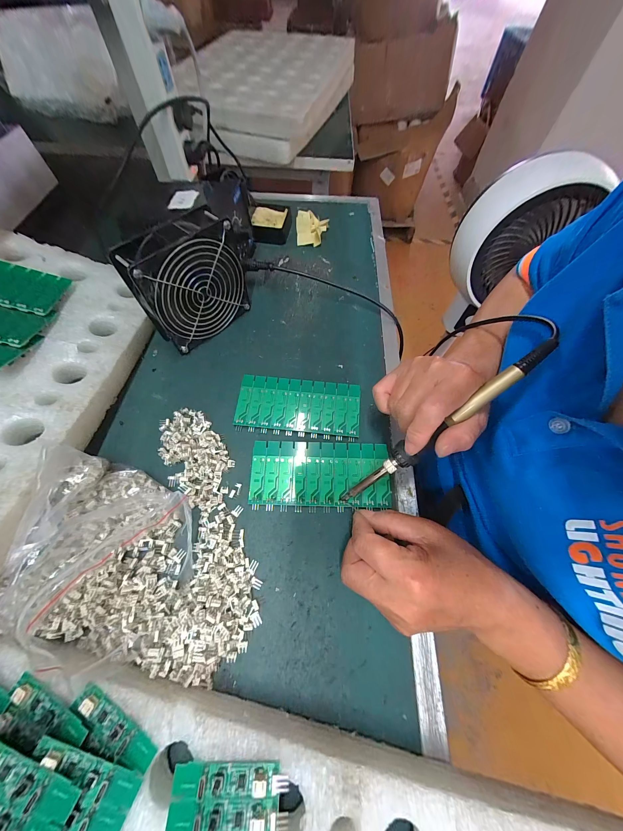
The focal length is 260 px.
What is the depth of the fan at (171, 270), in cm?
31.2
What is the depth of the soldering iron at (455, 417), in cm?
22.2
